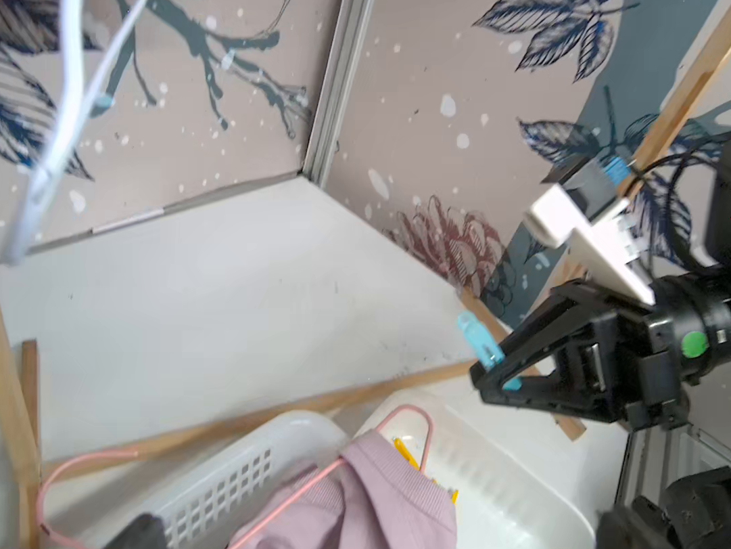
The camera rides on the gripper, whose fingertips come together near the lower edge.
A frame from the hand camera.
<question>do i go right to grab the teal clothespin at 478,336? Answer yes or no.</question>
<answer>Yes</answer>
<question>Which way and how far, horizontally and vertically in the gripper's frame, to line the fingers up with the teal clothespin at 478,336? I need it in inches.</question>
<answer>Right 2.6 in, down 3.0 in</answer>
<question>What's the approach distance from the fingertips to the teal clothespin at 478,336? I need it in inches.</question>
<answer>Approx. 7.1 in</answer>
